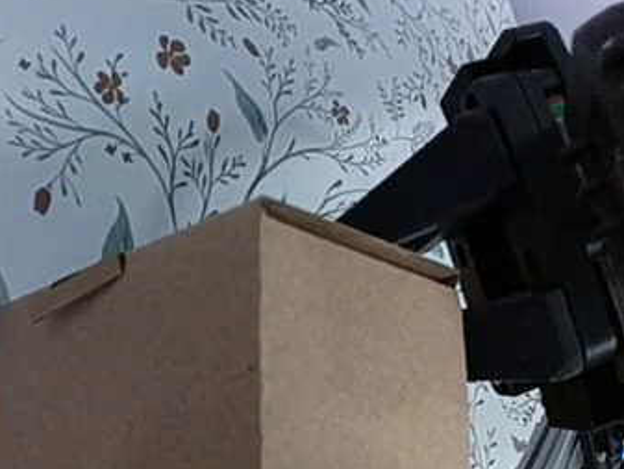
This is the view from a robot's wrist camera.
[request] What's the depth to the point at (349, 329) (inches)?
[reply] ~4.0 in
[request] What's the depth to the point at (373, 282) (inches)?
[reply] ~4.3 in
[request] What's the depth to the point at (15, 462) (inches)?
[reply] ~4.9 in
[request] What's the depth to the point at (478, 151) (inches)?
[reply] ~5.5 in
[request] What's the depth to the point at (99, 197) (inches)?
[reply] ~7.3 in
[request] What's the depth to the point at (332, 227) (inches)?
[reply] ~4.0 in
